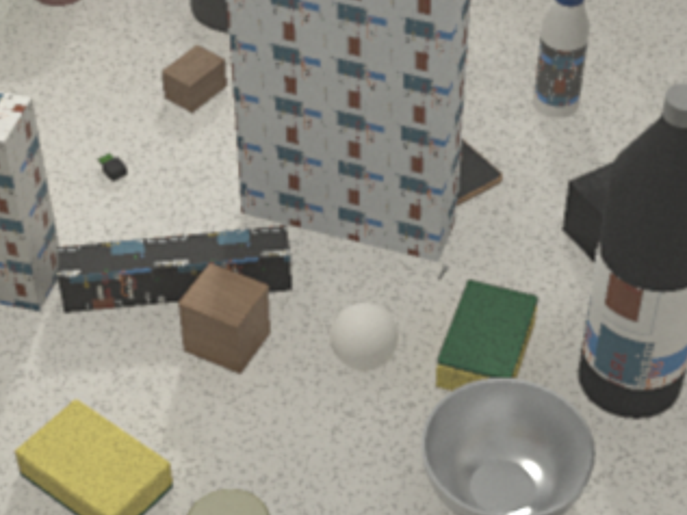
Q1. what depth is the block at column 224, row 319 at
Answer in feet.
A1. 4.2 ft.

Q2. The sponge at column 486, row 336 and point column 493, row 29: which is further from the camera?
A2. Point column 493, row 29.

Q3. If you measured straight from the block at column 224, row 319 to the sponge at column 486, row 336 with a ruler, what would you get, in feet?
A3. 0.7 ft.

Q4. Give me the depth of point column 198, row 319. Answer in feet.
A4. 4.2 ft.

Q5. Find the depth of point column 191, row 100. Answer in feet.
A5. 5.0 ft.

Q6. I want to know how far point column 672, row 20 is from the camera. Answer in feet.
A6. 5.4 ft.

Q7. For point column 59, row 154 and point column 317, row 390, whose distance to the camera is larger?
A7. Point column 59, row 154.

